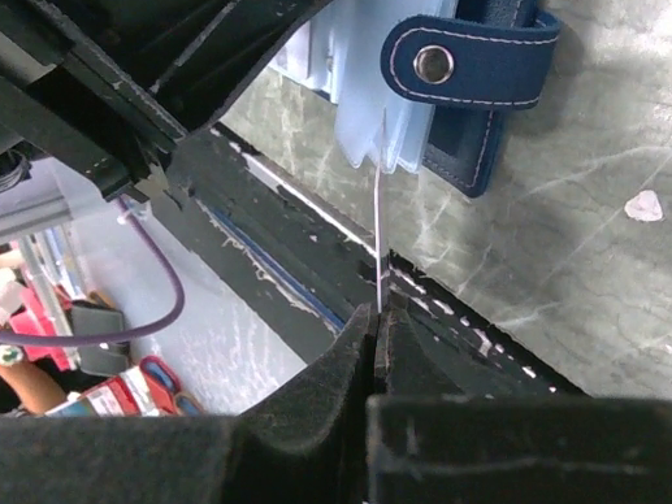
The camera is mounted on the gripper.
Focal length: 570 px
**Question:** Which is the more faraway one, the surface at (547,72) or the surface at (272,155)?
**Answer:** surface at (272,155)

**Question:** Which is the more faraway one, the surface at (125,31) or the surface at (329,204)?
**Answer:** surface at (329,204)

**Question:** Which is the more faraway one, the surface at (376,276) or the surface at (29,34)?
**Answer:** surface at (376,276)

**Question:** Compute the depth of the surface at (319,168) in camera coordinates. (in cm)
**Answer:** 26.2

